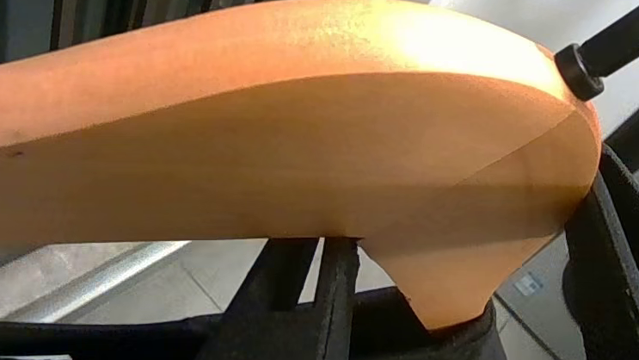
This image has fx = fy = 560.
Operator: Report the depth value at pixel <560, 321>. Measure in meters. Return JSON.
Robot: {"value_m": 1.64}
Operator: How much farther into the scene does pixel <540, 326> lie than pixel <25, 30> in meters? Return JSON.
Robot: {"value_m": 0.85}
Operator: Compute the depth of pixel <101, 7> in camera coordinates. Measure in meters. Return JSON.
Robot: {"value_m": 0.87}
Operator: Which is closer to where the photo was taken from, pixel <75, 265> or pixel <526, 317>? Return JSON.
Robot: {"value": "pixel <75, 265>"}
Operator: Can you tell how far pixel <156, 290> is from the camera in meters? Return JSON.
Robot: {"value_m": 1.57}
